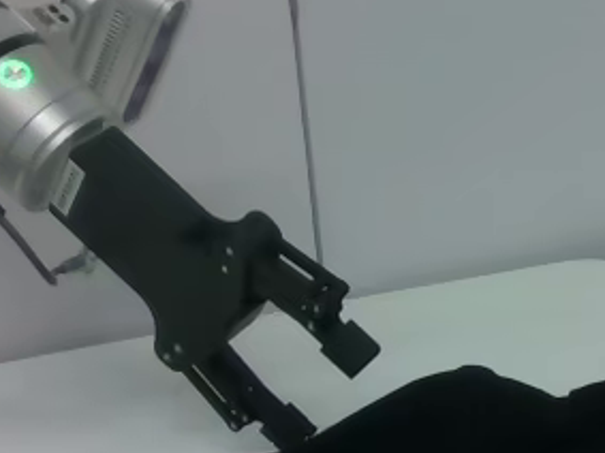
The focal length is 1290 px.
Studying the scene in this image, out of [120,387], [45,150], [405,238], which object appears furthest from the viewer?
[405,238]

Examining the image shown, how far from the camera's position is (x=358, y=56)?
0.820 m

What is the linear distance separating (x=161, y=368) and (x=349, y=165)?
0.622 ft

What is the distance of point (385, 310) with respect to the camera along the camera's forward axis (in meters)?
0.800

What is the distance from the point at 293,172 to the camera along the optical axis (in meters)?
0.825

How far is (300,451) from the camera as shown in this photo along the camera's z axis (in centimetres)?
55.0

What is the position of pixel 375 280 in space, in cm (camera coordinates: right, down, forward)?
(4.7, 3.6, 85.5)

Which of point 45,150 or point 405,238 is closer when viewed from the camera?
point 45,150

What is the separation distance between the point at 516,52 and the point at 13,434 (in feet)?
1.327

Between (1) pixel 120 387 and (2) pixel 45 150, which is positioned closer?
(2) pixel 45 150

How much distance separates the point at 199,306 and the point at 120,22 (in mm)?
141

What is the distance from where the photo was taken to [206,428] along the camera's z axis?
63.4 centimetres

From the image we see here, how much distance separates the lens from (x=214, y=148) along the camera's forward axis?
807 mm

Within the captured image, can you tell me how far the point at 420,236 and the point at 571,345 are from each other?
0.187 metres

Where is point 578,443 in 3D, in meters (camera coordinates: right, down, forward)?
(0.118, 0.093, 0.543)

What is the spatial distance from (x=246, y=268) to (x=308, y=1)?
0.308 meters

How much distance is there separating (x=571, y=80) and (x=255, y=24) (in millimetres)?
219

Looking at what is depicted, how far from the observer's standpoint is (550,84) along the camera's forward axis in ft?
2.830

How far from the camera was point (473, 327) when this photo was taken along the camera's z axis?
0.745m

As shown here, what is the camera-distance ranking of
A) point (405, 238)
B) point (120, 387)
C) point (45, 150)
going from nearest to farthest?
1. point (45, 150)
2. point (120, 387)
3. point (405, 238)

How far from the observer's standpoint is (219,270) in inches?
21.33

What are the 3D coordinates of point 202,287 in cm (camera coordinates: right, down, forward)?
(-4.1, 2.5, 54.5)
